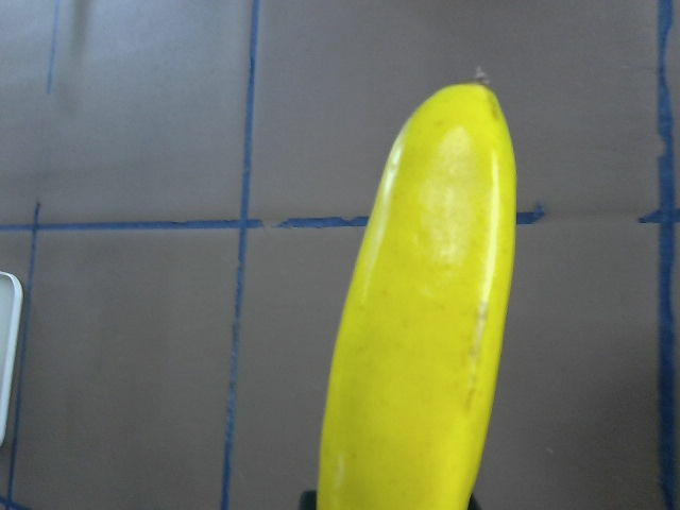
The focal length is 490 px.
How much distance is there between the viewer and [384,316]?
11.8cm

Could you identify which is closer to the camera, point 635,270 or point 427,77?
point 635,270

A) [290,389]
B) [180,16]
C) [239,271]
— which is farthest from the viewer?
[180,16]

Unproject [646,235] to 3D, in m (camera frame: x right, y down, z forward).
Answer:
(0.226, -0.013, 0.364)

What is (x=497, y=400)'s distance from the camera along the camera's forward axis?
40.3 cm

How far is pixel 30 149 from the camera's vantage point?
2.500 ft

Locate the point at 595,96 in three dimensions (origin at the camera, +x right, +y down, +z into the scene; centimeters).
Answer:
(20.2, -12.5, 38.9)

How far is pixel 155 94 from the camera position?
636mm

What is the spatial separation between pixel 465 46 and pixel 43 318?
2.174 feet

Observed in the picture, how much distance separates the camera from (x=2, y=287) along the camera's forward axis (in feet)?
2.48

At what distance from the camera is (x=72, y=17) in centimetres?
74.0

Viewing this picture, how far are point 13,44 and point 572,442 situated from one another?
0.98 metres

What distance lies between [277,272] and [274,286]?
0.049ft

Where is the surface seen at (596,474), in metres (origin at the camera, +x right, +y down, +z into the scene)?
(0.190, 0.164, 0.364)

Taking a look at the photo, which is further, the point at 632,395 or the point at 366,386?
the point at 632,395

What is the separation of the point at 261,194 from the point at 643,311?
37.2cm

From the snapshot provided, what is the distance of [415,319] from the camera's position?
114 mm

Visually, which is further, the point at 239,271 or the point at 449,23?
the point at 239,271

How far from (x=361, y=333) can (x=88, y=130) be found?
0.71 meters

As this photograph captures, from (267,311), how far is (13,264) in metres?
0.49

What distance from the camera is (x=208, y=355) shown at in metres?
0.55

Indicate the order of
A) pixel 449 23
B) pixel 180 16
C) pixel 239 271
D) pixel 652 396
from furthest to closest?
pixel 180 16 → pixel 239 271 → pixel 449 23 → pixel 652 396

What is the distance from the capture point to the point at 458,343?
0.366ft
